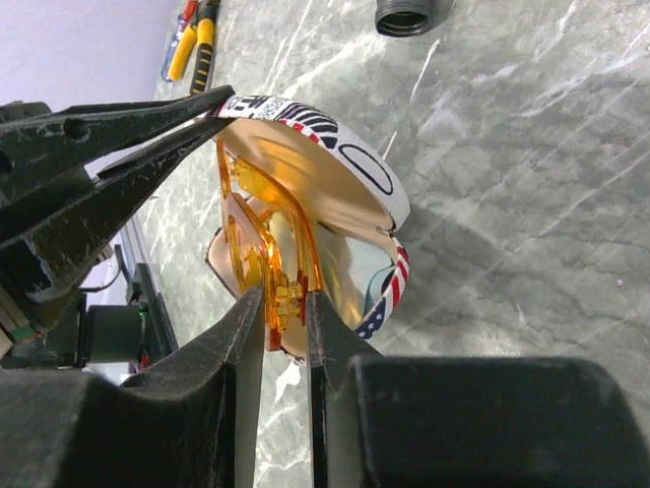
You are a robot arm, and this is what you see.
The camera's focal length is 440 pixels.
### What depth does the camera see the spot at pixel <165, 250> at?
The spot at pixel <165, 250> sits about 49.1cm away.

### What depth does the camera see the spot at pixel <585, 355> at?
The spot at pixel <585, 355> sits about 13.2cm away.

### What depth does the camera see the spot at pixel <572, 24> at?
The spot at pixel <572, 24> sits about 14.4cm away.

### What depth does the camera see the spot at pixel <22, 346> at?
The spot at pixel <22, 346> sits about 38.2cm away.

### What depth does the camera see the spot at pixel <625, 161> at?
The spot at pixel <625, 161> sits about 12.8cm away.

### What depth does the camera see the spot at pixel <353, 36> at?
The spot at pixel <353, 36> sits about 23.9cm away.

